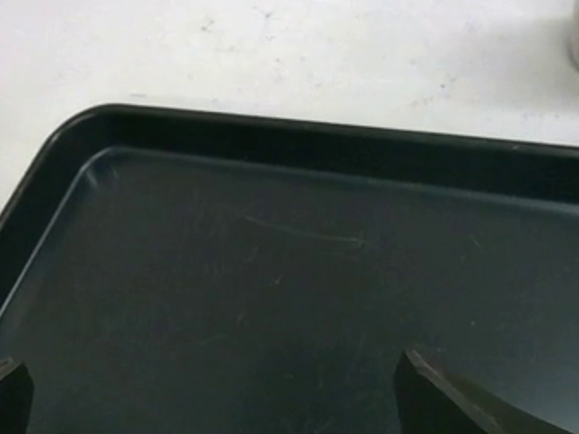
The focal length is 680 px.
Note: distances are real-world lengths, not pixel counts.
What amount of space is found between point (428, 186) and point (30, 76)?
307mm

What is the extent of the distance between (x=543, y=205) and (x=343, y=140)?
99mm

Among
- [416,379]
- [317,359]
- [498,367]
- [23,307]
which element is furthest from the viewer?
[23,307]

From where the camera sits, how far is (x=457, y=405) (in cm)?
10.8

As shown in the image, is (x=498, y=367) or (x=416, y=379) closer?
(x=416, y=379)

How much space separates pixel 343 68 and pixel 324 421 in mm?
212

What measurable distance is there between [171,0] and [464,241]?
289mm

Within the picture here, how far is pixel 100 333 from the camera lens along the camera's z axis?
0.34 meters

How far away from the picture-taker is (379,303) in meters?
0.32

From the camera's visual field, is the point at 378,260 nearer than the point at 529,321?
No

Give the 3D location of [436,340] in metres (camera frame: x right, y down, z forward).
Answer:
(0.064, 0.054, 0.298)

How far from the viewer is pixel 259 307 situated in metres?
0.33

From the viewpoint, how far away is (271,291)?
0.33m

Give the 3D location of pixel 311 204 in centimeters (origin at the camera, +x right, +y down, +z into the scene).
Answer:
(1.1, -0.6, 35.7)

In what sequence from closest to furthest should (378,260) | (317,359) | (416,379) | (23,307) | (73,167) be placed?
(416,379) < (317,359) < (378,260) < (23,307) < (73,167)

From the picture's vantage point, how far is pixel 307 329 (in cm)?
31.6

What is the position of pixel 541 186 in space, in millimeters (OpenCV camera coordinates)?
(114, -13, 320)

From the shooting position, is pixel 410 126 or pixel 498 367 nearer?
pixel 498 367

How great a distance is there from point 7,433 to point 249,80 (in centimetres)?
32.5

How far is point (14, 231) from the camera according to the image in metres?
0.38

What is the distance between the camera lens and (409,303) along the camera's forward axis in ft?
1.02

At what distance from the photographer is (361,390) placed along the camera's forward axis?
0.29m

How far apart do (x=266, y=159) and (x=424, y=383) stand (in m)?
0.26
